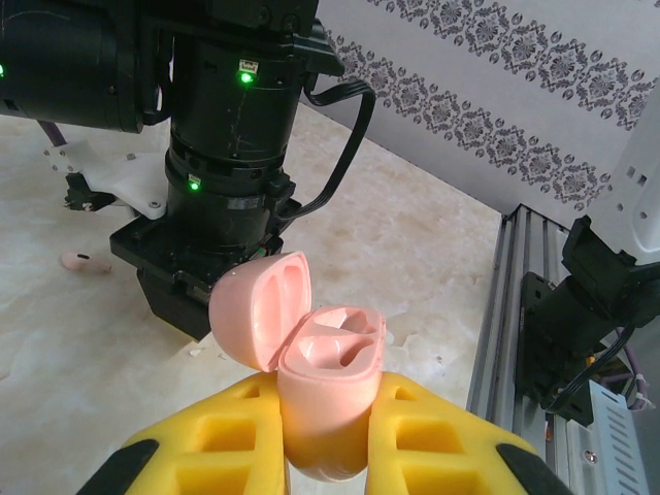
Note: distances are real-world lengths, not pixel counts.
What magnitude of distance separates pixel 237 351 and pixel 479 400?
0.32 metres

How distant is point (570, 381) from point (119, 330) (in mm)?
382

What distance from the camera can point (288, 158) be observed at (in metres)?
0.53

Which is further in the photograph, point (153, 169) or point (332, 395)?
point (153, 169)

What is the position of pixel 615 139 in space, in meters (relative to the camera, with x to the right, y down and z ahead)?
(0.426, -0.162, 0.585)

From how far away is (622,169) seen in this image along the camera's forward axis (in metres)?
0.30

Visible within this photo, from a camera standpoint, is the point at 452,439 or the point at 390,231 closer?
the point at 452,439

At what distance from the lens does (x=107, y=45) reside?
0.14 metres

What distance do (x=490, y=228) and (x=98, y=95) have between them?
53.8cm

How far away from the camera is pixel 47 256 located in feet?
0.97

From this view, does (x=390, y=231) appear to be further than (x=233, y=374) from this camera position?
Yes

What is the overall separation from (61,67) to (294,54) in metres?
0.09

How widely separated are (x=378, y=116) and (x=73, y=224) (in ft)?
1.76

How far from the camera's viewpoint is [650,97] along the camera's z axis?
0.27 metres

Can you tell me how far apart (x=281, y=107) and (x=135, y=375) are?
19.1 cm

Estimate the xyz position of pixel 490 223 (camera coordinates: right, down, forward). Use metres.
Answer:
(0.245, -0.040, 0.591)

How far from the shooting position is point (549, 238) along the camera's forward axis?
0.62 metres

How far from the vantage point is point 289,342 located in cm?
8.8

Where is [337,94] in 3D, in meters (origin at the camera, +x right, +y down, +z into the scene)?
(0.007, -0.074, 0.191)

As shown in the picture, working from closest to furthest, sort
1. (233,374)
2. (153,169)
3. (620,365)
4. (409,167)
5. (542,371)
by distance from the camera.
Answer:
1. (153,169)
2. (233,374)
3. (542,371)
4. (620,365)
5. (409,167)

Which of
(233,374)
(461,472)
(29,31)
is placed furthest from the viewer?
(233,374)

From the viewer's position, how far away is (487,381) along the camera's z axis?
35.9 cm

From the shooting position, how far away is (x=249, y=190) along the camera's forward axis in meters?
0.20
